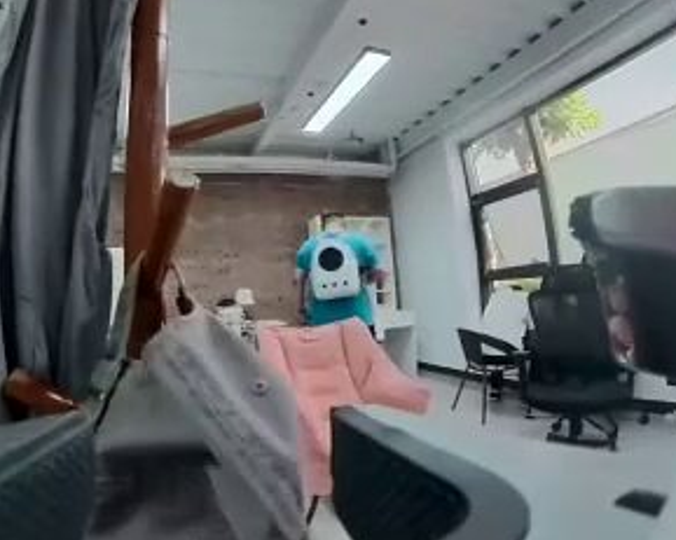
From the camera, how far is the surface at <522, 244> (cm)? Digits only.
376
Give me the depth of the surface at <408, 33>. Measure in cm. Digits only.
252
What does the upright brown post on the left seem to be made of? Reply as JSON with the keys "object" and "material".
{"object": "upright brown post", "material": "wood"}
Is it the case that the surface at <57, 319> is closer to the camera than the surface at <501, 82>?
yes
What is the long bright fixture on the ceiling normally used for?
Lighting the room
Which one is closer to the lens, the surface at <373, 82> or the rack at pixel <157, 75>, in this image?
rack at pixel <157, 75>
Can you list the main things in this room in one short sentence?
There is a pink chair, a wooden stand with grey fabric on it, black chairs, a person wearing a white backpack, a curtain, a ceiling light and large windows.
